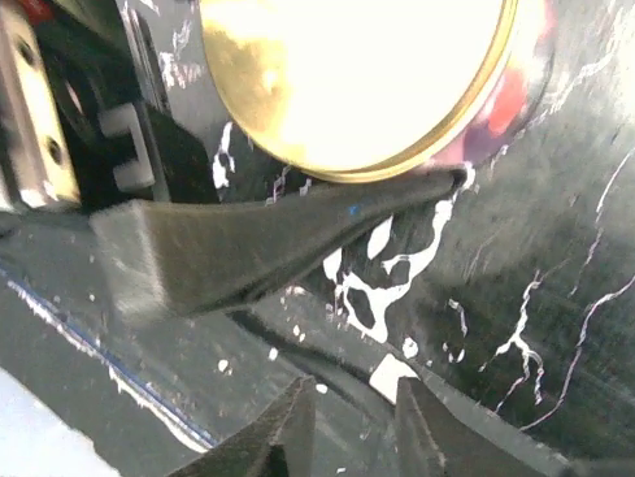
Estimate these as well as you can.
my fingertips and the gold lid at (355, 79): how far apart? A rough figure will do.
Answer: Roughly 3 inches.
